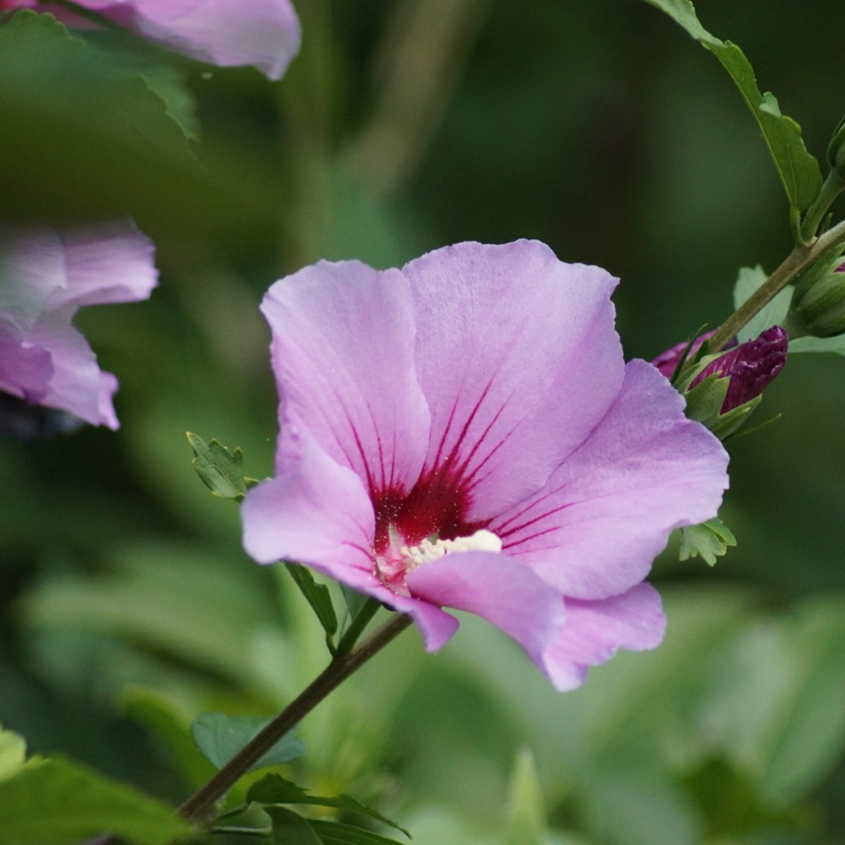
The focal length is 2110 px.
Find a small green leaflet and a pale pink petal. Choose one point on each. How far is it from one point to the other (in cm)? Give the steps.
Small green leaflet: pixel (303, 797), depth ≈ 37.7 cm
Pale pink petal: pixel (512, 363), depth ≈ 39.4 cm
Gap across the image ≈ 8.7 cm
Depth gap = 39.4 - 37.7 = 1.7 cm
Straight-line distance = sqrt(gap across the image^2 + depth gap^2) = sqrt(8.7^2 + 1.7^2) = 8.9 cm
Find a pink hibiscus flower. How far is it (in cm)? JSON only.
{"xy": [478, 450], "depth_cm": 40.0}
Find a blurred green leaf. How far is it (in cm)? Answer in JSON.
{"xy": [39, 810], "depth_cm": 33.5}
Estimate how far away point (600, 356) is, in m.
0.392
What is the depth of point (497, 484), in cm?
40.1
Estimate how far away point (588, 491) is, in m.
0.391
